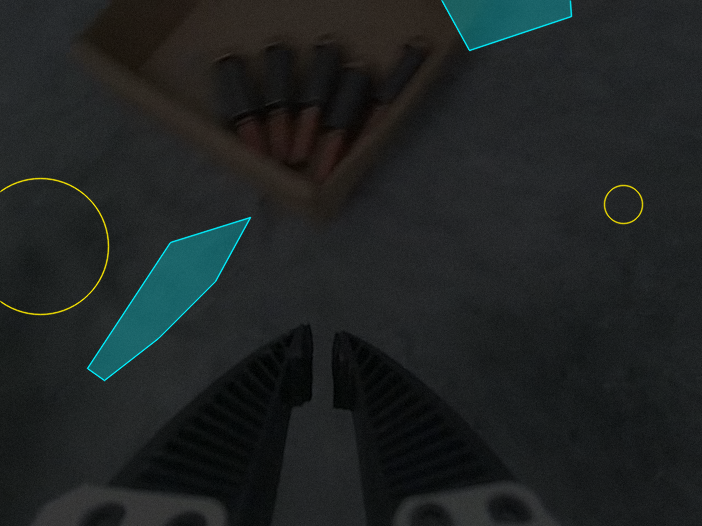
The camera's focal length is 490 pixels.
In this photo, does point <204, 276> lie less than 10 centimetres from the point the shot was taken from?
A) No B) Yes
A
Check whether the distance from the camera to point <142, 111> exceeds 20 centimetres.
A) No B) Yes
B
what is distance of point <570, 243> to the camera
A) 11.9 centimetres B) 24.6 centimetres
B
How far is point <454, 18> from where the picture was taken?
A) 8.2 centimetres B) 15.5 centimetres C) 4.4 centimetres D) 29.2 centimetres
D
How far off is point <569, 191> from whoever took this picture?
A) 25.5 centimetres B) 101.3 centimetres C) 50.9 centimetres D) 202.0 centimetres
A
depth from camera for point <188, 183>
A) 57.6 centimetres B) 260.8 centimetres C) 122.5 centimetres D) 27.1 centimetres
D
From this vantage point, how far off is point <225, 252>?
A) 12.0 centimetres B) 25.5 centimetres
B
